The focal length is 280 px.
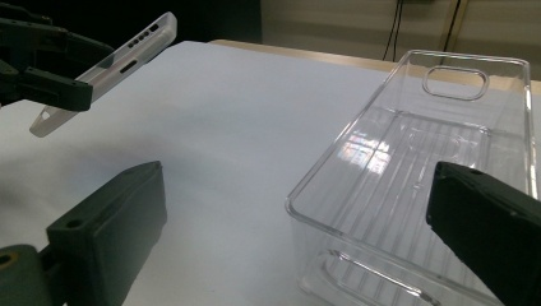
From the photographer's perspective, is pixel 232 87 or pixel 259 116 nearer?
pixel 259 116

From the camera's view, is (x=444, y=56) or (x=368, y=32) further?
(x=368, y=32)

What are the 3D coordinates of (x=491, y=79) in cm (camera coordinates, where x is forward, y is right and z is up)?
(26.4, 21.3, 7.0)

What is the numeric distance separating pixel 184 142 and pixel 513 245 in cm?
30.5

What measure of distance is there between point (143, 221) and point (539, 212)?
0.319 ft

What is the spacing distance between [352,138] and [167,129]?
244mm

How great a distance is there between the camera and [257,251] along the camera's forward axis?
201mm

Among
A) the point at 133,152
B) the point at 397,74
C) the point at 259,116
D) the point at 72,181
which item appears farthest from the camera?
the point at 259,116

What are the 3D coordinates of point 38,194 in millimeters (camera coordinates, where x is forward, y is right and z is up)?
(276, -232, -42)

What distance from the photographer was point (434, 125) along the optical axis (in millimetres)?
299

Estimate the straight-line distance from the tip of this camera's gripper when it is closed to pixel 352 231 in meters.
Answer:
0.119

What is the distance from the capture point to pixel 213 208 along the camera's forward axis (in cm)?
23.9

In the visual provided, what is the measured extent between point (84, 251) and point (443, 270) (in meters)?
0.199

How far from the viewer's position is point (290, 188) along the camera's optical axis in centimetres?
24.9

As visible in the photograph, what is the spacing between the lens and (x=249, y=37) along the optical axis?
138.5cm

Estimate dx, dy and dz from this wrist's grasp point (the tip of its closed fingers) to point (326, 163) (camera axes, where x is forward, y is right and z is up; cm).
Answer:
(5.1, 2.4, 0.0)

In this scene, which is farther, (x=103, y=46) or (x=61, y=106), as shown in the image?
(x=103, y=46)

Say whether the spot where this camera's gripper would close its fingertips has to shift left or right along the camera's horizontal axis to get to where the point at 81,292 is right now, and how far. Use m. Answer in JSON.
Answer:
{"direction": "left", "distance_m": 0.049}

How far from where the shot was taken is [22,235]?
0.768ft

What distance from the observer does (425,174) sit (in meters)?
0.246

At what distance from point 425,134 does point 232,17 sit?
117.9cm

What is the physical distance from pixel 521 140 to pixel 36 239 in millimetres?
368

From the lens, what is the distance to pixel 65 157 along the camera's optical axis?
1.061ft

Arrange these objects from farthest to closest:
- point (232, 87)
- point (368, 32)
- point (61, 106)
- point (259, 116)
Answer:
1. point (368, 32)
2. point (232, 87)
3. point (259, 116)
4. point (61, 106)

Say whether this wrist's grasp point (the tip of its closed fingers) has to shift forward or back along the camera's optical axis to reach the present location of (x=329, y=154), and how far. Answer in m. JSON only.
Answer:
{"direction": "forward", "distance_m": 0.053}

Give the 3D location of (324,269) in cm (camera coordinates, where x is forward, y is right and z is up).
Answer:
(14.3, 2.8, -6.1)

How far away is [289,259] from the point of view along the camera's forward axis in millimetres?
194
